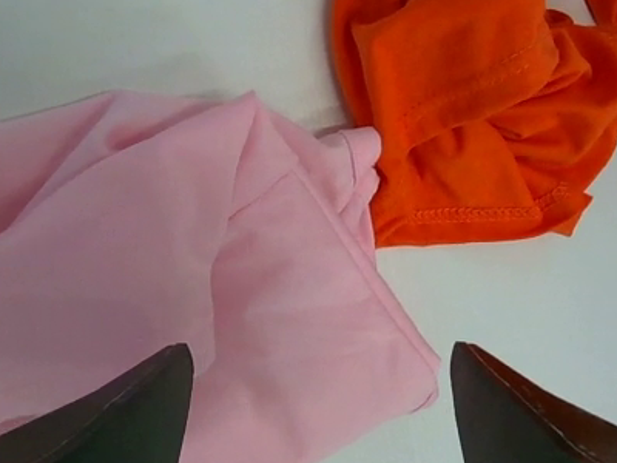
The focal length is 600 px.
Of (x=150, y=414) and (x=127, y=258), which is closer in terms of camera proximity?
(x=150, y=414)

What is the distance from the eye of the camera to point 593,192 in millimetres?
354

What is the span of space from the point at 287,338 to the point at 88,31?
13.2cm

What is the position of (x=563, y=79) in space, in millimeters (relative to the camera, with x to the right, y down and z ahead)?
(111, -66, 265)

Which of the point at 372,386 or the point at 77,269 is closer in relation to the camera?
the point at 77,269

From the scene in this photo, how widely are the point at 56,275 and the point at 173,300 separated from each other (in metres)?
0.035

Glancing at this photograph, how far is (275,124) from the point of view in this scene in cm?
23.4

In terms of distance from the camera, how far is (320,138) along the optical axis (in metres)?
0.261

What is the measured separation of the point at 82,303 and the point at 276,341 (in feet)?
0.246

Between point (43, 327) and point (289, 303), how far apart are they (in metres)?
0.087

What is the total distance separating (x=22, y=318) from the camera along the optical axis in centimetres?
18.0

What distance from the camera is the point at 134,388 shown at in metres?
0.110

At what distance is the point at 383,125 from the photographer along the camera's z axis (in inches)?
10.00

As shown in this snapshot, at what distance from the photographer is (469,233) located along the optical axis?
296 mm

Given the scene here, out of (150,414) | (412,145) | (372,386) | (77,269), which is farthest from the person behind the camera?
(412,145)

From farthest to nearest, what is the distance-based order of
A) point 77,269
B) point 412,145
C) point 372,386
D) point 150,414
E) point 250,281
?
point 412,145
point 372,386
point 250,281
point 77,269
point 150,414

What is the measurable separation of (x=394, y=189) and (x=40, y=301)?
148mm

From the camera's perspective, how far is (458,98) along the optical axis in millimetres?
249

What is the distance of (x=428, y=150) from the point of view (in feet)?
0.903

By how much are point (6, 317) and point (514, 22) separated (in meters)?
0.203

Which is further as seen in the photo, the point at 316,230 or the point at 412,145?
the point at 412,145

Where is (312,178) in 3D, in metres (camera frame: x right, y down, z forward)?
(0.002, -0.020, 0.236)

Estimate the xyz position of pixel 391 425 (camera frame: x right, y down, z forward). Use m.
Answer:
(0.041, 0.096, 0.289)
